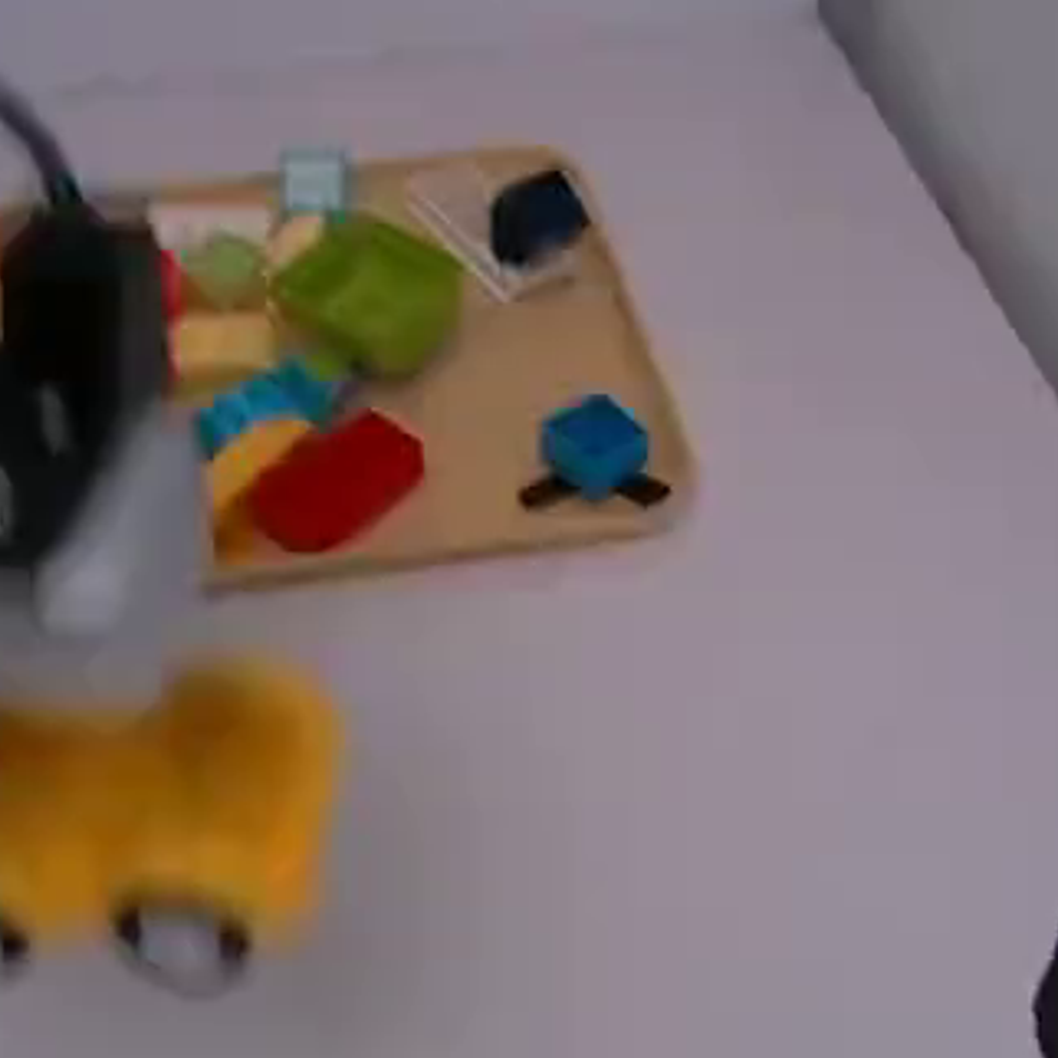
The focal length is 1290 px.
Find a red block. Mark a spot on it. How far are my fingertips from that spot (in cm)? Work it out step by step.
Where the fingertips would meet: pixel (437, 974), depth ≈ 9.5 cm
Red block: pixel (340, 478), depth ≈ 50.5 cm
Forward = object depth - fingertip depth = 50.5 - 9.5 = 41.0 cm
Right of the fingertips ≈ -3.5 cm
Down from the fingertips ≈ -4.4 cm
Total distance = sqrt(forward^2 + right^2 + down^2) = sqrt(41.0^2 + (-3.5)^2 + (-4.4)^2) = 41.4 cm
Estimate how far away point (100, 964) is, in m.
0.40
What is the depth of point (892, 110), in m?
0.73
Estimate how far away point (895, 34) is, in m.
0.71
